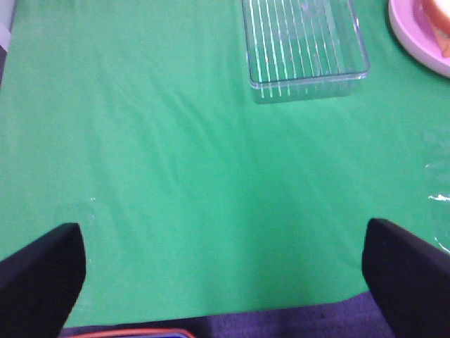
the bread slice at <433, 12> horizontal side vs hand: right
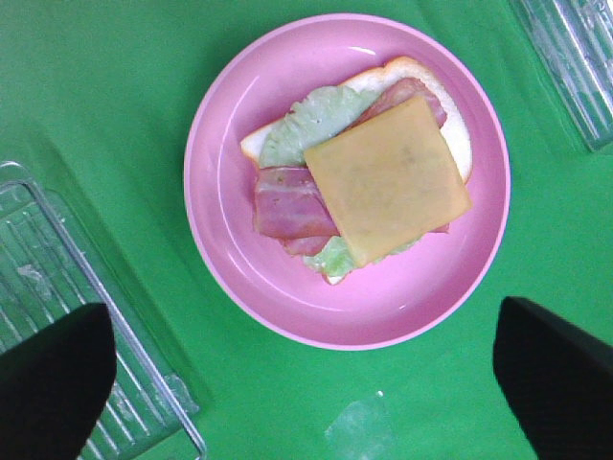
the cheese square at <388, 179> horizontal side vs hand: right
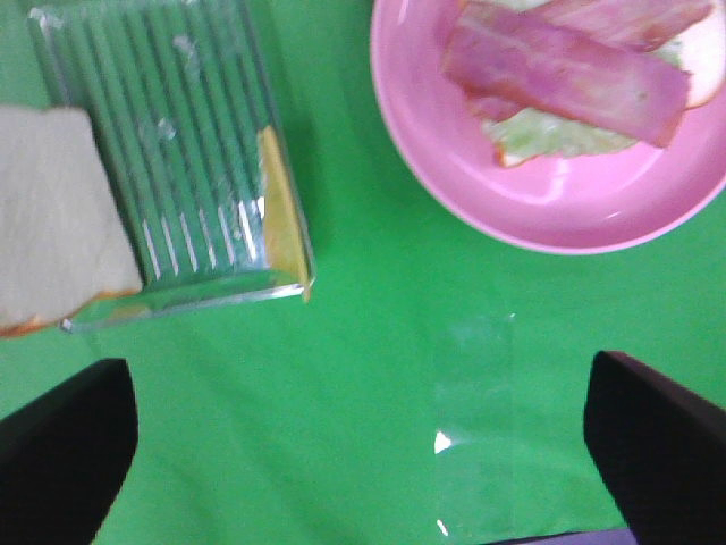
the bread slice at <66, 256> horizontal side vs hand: left
